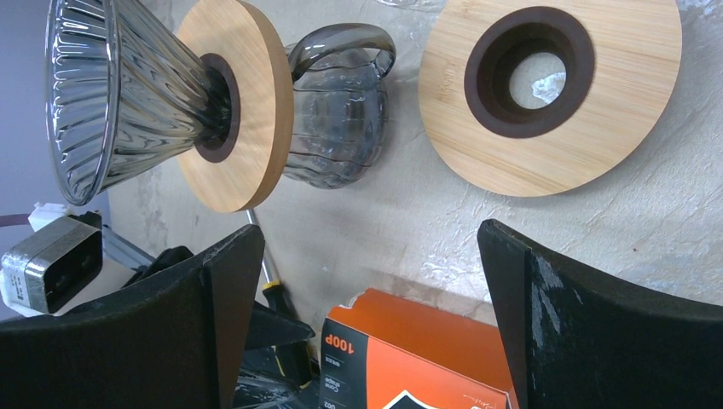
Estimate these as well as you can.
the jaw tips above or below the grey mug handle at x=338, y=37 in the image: below
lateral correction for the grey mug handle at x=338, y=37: left
